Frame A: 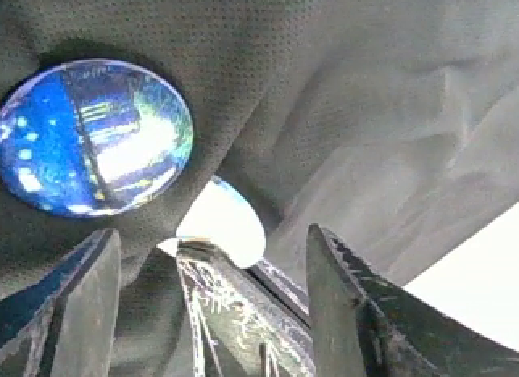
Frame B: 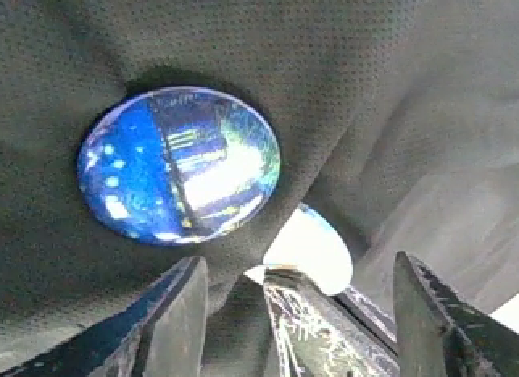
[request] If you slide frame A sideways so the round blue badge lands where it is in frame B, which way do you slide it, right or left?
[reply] right
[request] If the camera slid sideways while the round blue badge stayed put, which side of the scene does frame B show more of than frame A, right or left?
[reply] left
